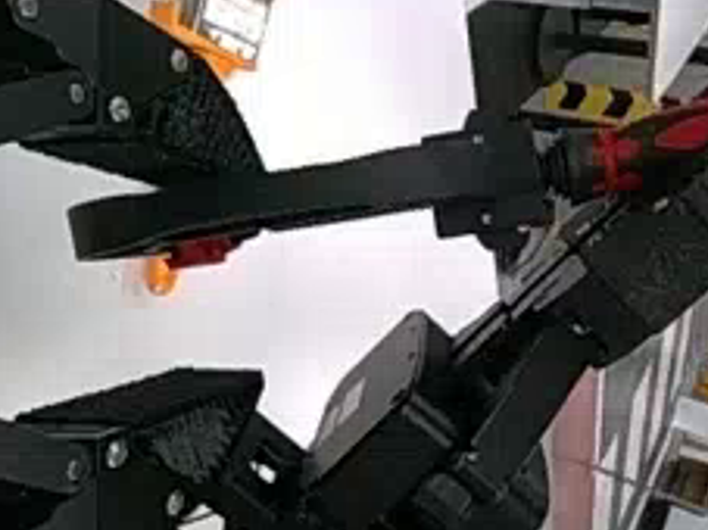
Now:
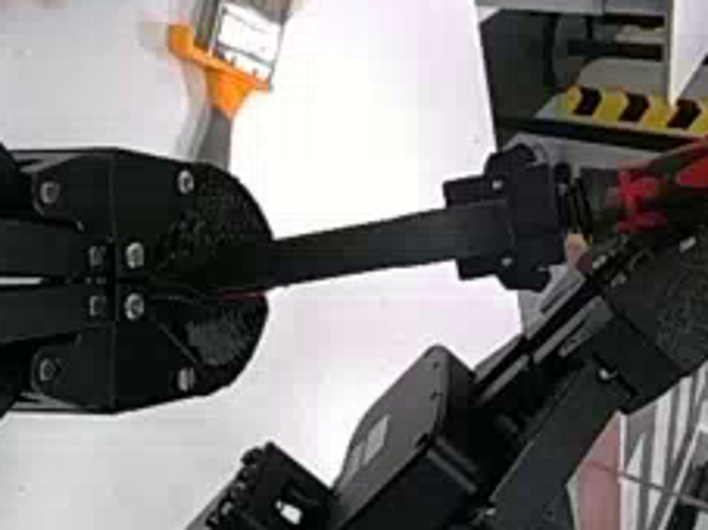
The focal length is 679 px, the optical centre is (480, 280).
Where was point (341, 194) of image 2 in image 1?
hidden
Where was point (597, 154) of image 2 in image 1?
hidden
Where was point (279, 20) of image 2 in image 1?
out of view
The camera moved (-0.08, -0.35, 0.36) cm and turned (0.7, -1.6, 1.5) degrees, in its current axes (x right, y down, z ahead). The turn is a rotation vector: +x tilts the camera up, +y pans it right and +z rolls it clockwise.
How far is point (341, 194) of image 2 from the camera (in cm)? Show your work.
Match in image 1: hidden, so can't triangulate
Estimated depth ≈ 50.2 cm
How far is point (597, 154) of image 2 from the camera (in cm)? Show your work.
Match in image 1: hidden, so can't triangulate
Estimated depth ≈ 269.0 cm
